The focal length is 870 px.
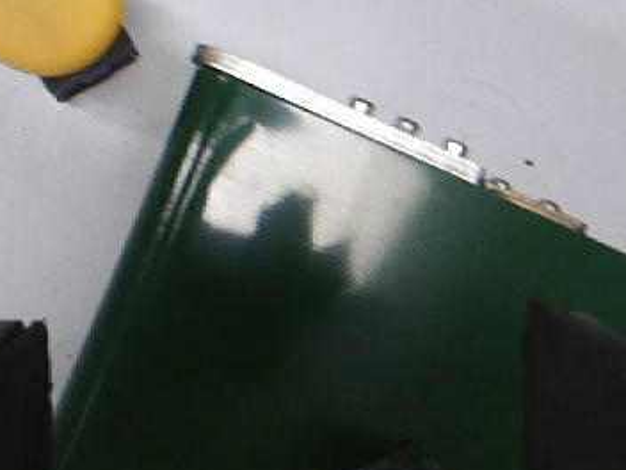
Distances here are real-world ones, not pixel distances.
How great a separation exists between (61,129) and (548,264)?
0.16 metres

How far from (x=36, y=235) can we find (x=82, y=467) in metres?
0.09

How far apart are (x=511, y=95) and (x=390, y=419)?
0.13 m

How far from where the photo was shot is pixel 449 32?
0.30 m

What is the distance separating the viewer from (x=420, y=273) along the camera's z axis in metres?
0.23

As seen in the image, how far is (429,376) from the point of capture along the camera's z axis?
9.31 inches

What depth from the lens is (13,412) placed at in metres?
0.11

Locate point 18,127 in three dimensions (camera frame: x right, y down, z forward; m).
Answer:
(-0.095, -0.035, 0.278)

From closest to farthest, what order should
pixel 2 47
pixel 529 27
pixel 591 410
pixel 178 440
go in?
pixel 591 410, pixel 2 47, pixel 178 440, pixel 529 27

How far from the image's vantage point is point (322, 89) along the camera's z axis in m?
0.29

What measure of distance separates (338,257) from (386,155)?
29mm

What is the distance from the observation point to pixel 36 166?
0.28m

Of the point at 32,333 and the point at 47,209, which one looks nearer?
the point at 32,333

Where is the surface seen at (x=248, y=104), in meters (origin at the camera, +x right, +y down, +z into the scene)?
(-0.017, -0.033, 0.220)

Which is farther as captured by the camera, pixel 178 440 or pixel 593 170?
pixel 593 170

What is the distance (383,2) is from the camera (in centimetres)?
29.6

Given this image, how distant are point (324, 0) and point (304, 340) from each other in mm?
124

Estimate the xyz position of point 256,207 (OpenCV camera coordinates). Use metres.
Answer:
(-0.014, -0.007, 0.224)

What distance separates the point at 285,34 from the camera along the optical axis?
291 mm

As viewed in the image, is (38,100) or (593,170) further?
(593,170)

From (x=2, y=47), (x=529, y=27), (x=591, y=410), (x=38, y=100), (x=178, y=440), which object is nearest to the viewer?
(x=591, y=410)

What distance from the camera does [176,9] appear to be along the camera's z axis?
28.4 centimetres
